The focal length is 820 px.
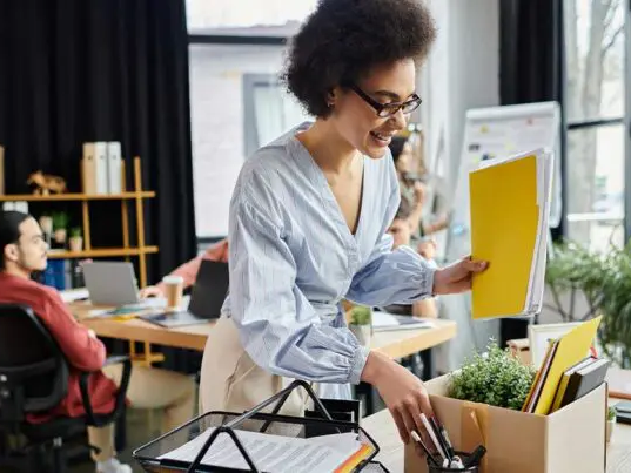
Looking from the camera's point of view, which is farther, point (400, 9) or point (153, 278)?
point (153, 278)

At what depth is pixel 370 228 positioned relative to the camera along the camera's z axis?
159cm

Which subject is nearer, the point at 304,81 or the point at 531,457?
the point at 531,457

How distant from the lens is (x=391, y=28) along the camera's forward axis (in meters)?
1.32

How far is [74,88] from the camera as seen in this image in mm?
5792

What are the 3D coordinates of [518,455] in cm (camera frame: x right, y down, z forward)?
(27, 29, 109)

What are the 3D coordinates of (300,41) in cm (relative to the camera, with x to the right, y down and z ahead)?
(-3, -34, 144)

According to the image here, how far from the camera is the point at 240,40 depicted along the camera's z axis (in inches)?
240

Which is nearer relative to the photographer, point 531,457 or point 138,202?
point 531,457

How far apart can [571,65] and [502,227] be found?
407 cm

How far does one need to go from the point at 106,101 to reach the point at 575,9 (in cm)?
319

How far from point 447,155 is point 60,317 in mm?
3047

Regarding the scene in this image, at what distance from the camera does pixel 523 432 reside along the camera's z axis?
3.55 ft

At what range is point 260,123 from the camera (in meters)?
6.24

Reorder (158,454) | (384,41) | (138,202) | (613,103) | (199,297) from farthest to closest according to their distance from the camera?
(138,202), (613,103), (199,297), (384,41), (158,454)

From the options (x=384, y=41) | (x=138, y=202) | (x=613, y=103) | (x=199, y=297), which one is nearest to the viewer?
(x=384, y=41)

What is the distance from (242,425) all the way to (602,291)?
3051mm

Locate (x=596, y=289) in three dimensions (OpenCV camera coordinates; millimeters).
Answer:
(1355, 255, 3893)

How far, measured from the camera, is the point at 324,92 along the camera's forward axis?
1.41m

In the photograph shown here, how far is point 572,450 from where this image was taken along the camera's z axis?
112 centimetres

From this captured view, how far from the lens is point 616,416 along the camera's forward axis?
1598mm

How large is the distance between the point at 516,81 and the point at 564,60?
352 millimetres

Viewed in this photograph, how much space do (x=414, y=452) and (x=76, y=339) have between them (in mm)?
2184
